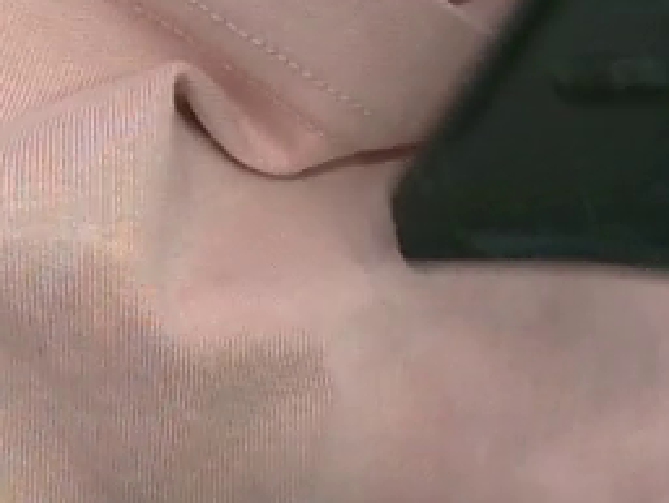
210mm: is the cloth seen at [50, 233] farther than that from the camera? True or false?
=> false
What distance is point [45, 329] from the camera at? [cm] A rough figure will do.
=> Approximately 14cm.
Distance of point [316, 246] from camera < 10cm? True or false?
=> false
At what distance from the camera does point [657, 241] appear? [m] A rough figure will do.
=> Looks like 0.12m.
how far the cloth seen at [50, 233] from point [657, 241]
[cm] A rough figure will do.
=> 8cm
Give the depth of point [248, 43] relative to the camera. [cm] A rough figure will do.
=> Looks like 16cm.
